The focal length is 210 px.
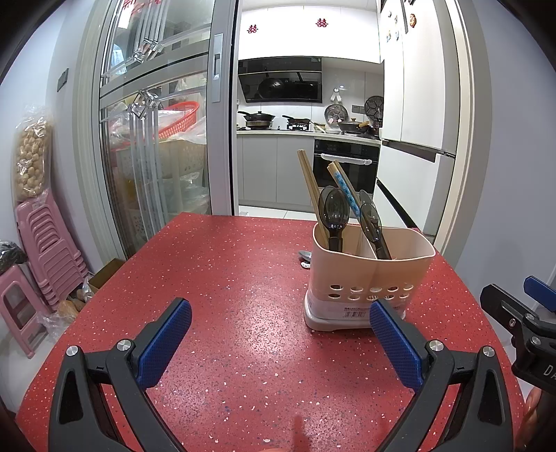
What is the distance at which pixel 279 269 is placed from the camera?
401mm

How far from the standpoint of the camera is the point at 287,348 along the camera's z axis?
25.1 cm

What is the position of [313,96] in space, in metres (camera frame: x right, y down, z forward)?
(0.358, -1.536, 1.956)

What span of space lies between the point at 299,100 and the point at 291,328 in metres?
2.393

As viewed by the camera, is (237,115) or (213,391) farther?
(237,115)

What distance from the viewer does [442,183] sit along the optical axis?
1.660 feet

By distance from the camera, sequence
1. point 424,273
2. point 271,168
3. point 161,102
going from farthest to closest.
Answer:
1. point 271,168
2. point 161,102
3. point 424,273

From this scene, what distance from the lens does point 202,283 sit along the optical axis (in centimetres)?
35.7

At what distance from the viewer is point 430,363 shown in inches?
2.11

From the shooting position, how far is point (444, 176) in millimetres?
494

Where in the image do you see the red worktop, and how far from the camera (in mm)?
[222,278], 372 mm

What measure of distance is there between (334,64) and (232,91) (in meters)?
1.895

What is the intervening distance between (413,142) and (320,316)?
0.809 metres

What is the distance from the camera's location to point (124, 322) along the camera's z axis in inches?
10.05

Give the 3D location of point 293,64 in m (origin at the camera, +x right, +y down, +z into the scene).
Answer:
(0.131, -1.709, 1.599)

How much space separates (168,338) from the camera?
79 millimetres

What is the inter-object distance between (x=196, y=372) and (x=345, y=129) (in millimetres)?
2123

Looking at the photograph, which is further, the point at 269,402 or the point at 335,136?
the point at 335,136
